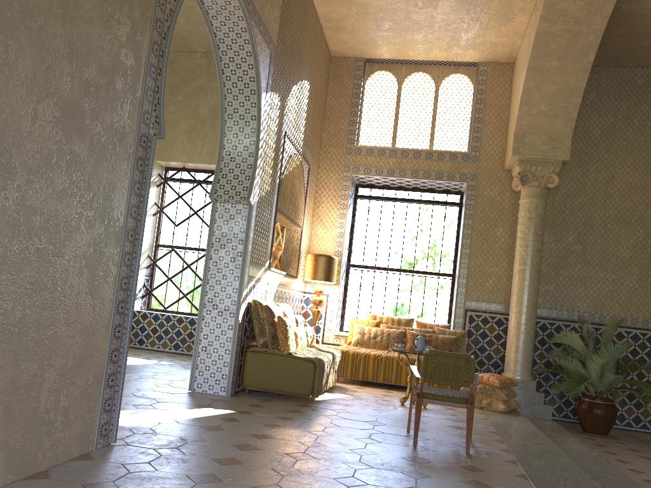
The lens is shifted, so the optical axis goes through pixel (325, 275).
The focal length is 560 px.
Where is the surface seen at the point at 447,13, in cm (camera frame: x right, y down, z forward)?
(256, -547, 1176)

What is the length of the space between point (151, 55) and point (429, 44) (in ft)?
30.2

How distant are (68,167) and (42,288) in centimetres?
98

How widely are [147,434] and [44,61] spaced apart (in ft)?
12.6

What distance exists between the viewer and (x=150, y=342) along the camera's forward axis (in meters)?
14.6

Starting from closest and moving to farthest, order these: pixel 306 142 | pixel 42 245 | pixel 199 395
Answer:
pixel 42 245 → pixel 199 395 → pixel 306 142

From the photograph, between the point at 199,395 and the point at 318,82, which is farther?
the point at 318,82

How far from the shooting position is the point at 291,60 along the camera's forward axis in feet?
34.9

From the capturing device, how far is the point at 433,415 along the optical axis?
30.8 ft

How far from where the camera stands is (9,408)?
4102mm

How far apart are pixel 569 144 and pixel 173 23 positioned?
9.31 m

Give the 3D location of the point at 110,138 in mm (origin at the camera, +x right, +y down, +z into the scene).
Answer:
(-1920, -1219, 5021)

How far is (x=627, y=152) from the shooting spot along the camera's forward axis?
13016 mm

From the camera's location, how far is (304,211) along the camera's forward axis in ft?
42.7

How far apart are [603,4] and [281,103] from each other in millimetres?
5993

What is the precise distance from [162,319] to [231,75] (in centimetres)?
761

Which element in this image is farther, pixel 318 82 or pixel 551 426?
pixel 318 82

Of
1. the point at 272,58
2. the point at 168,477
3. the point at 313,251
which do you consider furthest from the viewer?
the point at 313,251

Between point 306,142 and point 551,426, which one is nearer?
point 551,426

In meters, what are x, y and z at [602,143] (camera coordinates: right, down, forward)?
(6.45, -3.07, 13.12)

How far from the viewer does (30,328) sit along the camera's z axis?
13.9ft

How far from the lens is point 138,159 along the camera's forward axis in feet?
18.1

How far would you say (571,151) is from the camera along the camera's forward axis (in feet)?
43.4
